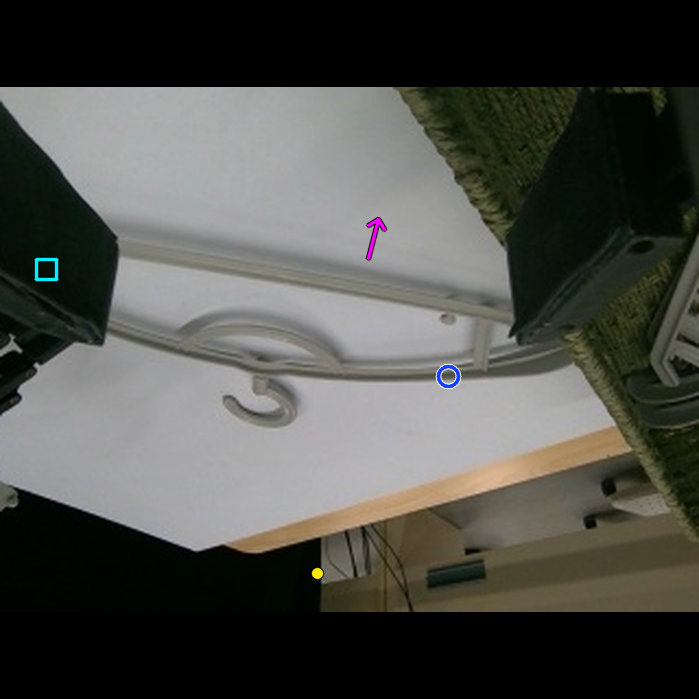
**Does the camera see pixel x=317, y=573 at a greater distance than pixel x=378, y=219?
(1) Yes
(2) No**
(1) Yes

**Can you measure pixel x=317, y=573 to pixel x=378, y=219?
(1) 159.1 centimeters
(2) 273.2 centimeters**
(1) 159.1 centimeters

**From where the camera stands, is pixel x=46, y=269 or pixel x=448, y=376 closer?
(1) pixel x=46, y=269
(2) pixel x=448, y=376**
(1) pixel x=46, y=269

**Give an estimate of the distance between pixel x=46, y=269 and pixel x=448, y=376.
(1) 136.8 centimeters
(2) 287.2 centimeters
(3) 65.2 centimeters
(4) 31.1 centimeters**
(4) 31.1 centimeters

